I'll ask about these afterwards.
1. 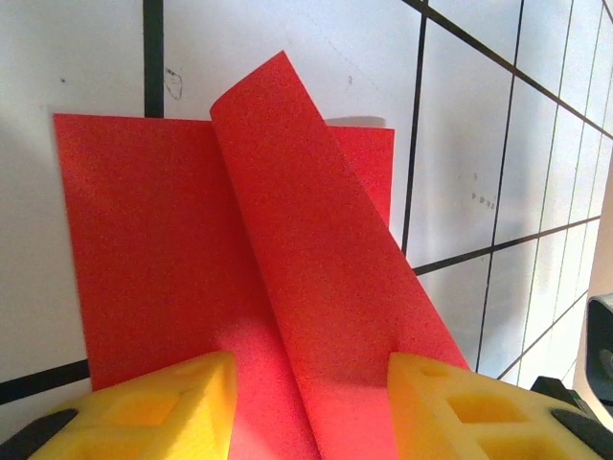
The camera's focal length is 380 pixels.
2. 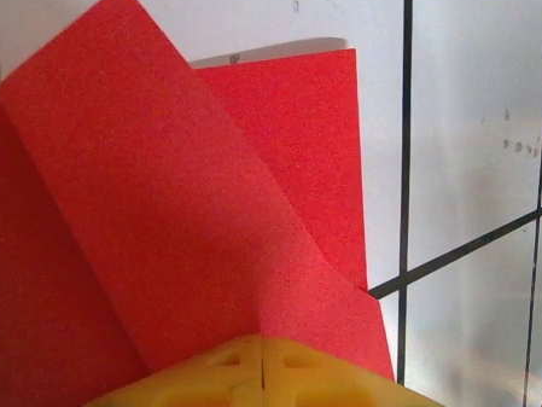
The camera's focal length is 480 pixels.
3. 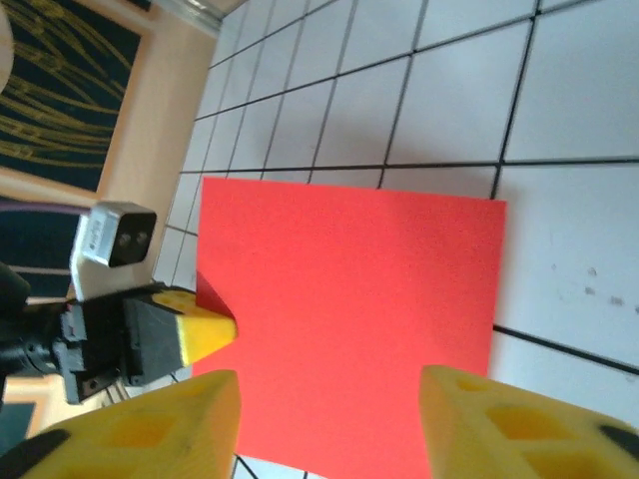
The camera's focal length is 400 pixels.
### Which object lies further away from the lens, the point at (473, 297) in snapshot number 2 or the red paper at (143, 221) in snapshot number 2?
The point at (473, 297) in snapshot number 2.

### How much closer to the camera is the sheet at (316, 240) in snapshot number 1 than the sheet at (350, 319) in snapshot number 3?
6.4 inches.

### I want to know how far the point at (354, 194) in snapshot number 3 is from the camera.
9.4 inches.

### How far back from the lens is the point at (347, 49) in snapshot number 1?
4.4 inches.

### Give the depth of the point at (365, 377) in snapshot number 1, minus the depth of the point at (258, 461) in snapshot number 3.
-10.8 inches.

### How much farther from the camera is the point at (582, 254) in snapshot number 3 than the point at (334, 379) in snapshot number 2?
5.1 inches.

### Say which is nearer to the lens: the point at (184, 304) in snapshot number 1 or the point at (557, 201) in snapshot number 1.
The point at (184, 304) in snapshot number 1.

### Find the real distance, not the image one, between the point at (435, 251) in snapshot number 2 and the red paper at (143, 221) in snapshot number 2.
4.0 inches.

